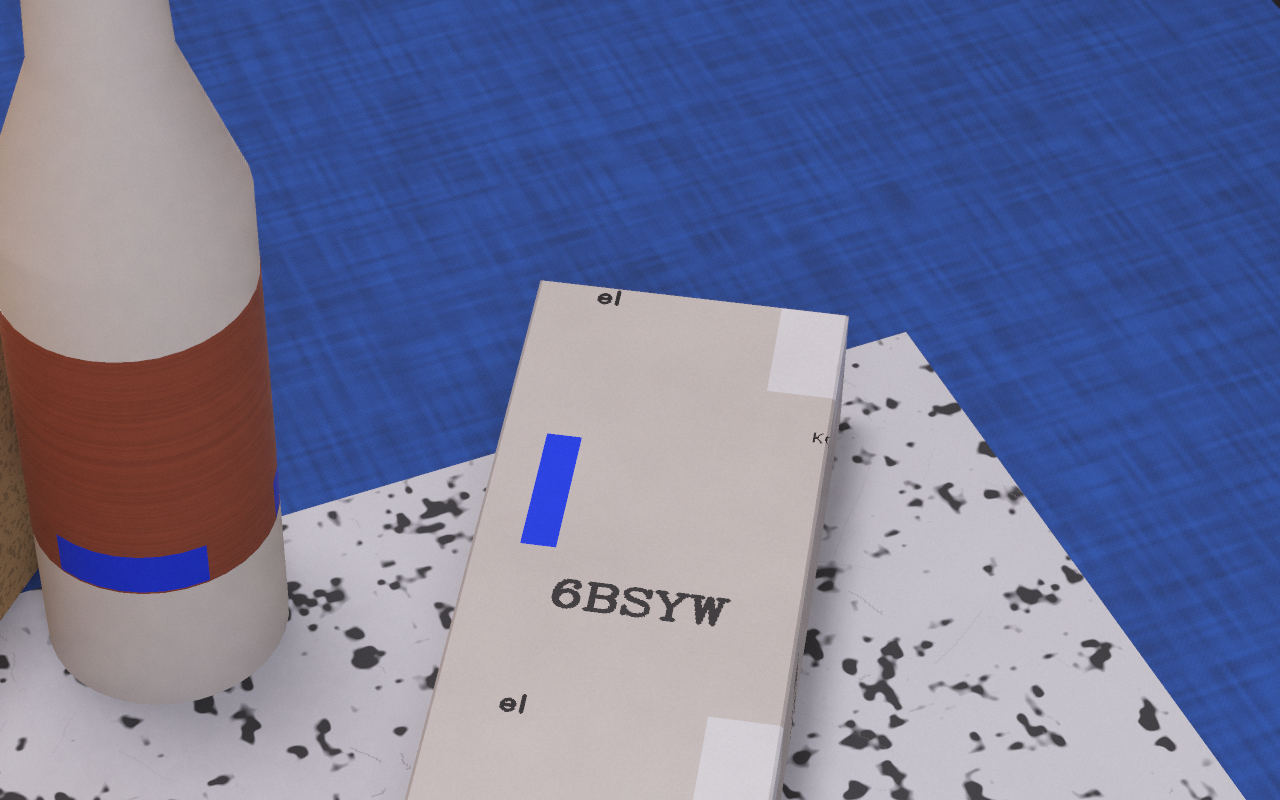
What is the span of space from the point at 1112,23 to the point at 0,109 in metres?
0.336

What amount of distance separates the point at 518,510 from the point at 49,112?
0.167 m

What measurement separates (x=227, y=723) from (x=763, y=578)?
0.135 m

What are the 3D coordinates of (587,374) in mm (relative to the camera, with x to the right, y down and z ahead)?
(-13, -6, 834)

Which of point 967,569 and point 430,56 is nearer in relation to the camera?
point 967,569

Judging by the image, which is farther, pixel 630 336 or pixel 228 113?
pixel 228 113

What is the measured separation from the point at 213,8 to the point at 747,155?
17.5cm

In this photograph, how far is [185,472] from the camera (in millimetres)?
751

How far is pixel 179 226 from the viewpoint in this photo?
2.322 ft

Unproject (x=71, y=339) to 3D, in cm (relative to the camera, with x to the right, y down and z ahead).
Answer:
(-12.4, -1.3, 72.0)

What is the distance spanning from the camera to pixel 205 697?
0.805 metres

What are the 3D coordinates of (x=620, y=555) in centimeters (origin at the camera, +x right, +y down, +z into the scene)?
(-0.5, 3.7, 78.9)

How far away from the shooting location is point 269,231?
36.63 inches

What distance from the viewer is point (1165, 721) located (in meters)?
0.805

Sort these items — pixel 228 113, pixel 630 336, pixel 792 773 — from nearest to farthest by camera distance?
pixel 792 773 < pixel 630 336 < pixel 228 113

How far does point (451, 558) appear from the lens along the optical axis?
2.757 ft

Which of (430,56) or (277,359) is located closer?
(277,359)

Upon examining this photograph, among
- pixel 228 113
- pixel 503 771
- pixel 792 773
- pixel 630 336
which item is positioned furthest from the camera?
pixel 228 113

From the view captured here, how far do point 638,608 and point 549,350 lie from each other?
91 mm

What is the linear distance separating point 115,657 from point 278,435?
0.099 m

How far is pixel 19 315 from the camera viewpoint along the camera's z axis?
0.725 meters

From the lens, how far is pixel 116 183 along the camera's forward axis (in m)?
0.698

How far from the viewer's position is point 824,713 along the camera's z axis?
80.5 cm
